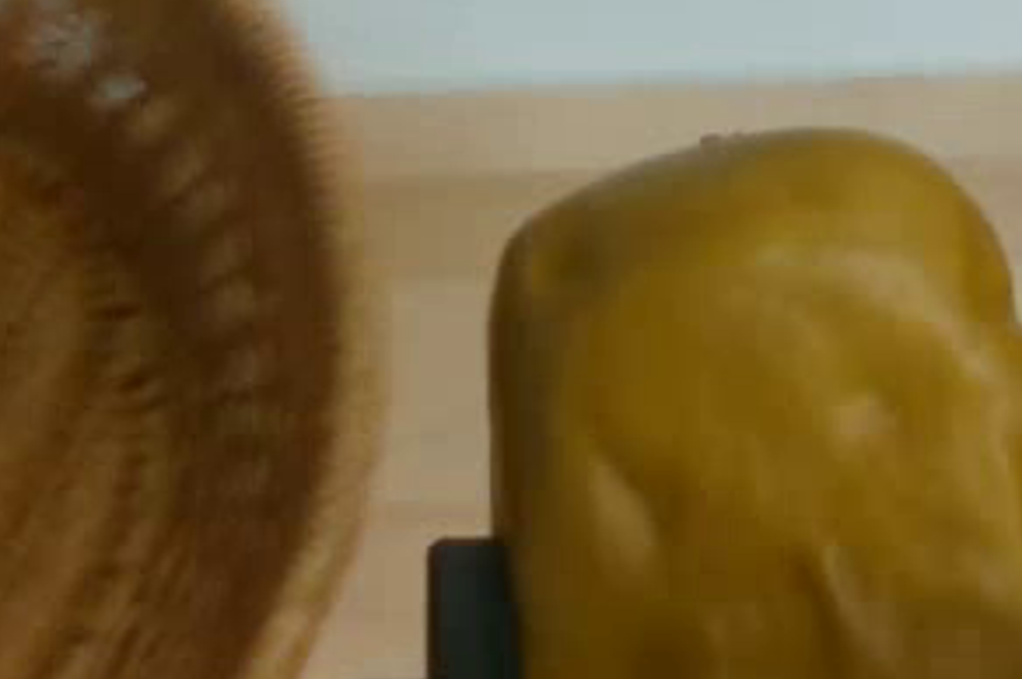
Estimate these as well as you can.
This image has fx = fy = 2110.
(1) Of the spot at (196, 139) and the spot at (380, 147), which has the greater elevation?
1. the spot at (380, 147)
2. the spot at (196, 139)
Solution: 2
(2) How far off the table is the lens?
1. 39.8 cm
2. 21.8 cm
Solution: 1
